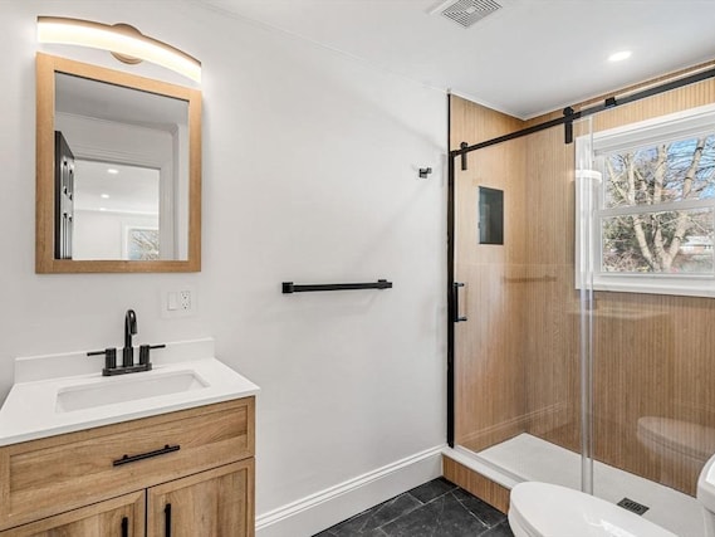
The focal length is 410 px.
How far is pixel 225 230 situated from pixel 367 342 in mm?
982

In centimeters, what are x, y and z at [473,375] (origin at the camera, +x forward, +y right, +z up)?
(263, 73, -68)

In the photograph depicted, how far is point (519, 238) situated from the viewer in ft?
8.18

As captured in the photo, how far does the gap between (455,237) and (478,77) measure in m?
0.95

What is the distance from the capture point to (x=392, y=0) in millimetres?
1705

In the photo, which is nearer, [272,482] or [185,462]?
[185,462]

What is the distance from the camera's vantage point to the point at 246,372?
1.81 metres

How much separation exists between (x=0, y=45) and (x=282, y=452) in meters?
1.91

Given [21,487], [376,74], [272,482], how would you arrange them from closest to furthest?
1. [21,487]
2. [272,482]
3. [376,74]

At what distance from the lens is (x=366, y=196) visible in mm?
2240

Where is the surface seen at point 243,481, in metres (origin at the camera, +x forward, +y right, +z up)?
(1.30, -0.37, -0.69)

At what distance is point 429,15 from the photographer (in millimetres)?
1807

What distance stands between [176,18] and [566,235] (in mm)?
2151

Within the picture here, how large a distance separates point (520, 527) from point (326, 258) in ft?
4.42

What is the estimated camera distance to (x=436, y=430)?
258 centimetres

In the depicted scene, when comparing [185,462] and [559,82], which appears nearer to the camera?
[185,462]

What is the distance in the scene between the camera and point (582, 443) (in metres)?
2.27

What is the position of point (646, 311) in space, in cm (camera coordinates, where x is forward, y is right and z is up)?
(224, 154, -23)

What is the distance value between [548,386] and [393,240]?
1.25 m

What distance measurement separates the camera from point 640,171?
2.19 meters

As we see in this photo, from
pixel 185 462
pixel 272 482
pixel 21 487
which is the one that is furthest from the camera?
pixel 272 482

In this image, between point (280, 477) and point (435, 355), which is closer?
point (280, 477)

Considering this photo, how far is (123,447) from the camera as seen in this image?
3.61 feet
